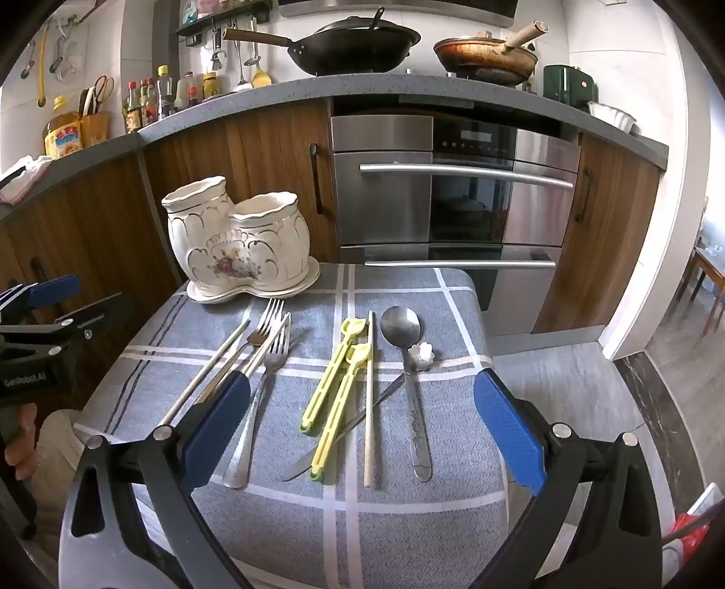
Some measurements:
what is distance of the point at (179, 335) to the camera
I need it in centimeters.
Approximately 29.3 cm.
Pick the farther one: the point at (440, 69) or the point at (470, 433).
That's the point at (440, 69).
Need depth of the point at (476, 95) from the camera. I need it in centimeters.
39.3 cm, roughly.
